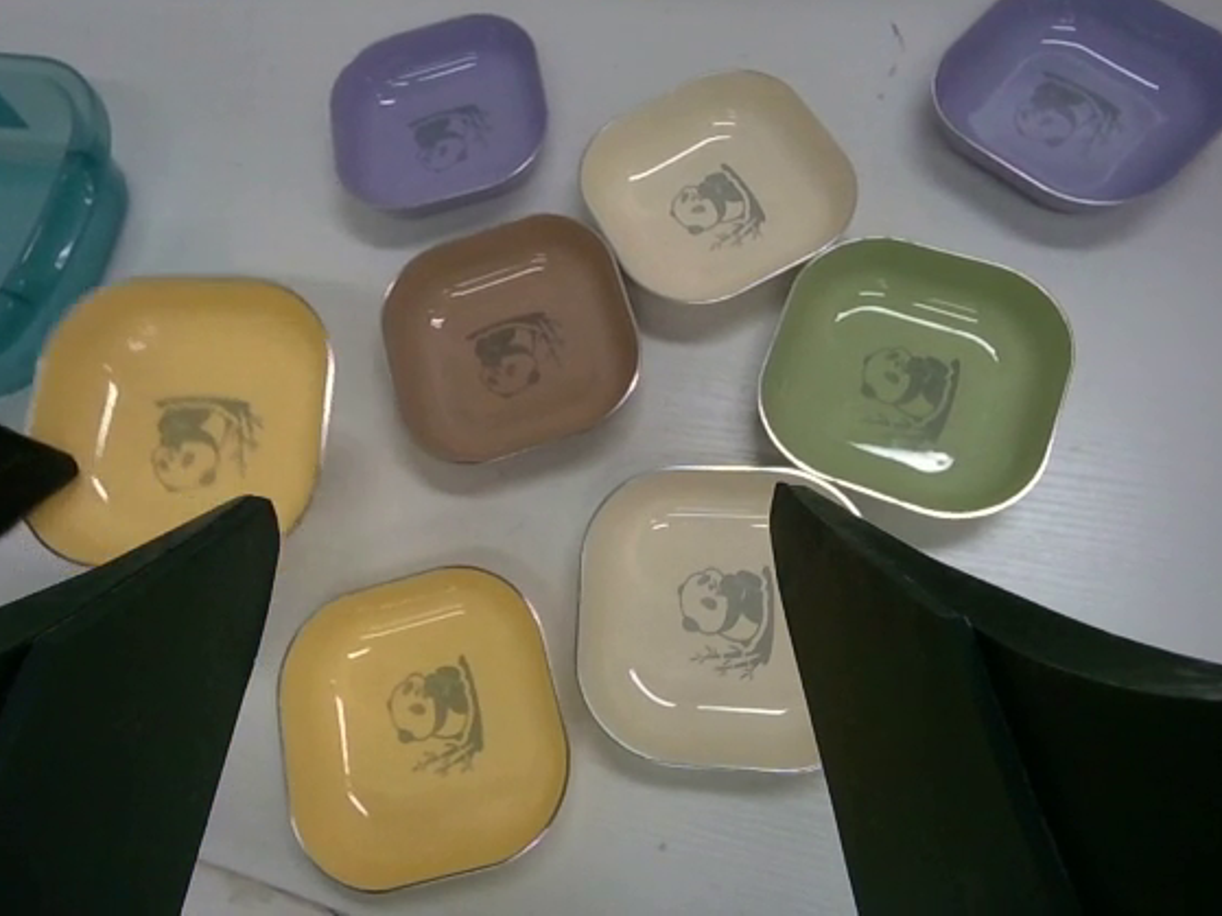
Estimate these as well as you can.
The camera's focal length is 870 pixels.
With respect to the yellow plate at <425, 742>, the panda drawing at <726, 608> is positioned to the right in the frame.
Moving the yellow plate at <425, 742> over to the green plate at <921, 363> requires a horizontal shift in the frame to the right.
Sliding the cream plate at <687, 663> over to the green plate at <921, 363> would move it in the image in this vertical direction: up.
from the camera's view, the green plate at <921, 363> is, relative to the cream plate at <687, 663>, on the right.
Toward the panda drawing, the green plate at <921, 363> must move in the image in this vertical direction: down.
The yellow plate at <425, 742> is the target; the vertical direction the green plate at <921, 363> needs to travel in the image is down.
